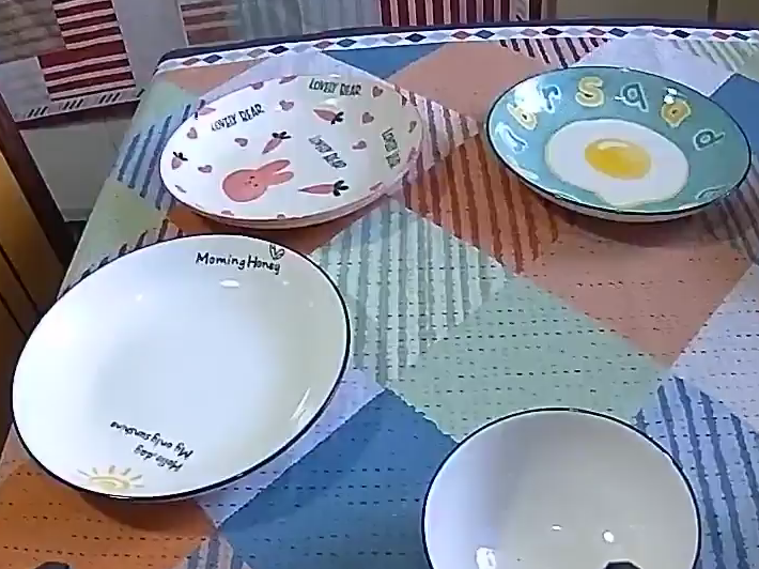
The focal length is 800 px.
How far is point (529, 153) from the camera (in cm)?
56.5
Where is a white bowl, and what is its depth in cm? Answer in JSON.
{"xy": [547, 497], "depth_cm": 36.0}
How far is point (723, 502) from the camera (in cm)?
37.5
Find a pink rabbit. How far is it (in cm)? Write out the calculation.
Position in the image: (245, 184)
Edges: (223, 191), (290, 172)
Apparent size = √((290 - 223)² + (191 - 172)²) = 70 px
Real size ≈ 5.2 cm
Depth = focal length × real size / apparent size = 800 × 5.2 / 70 = 59.4 cm
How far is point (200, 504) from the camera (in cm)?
41.9
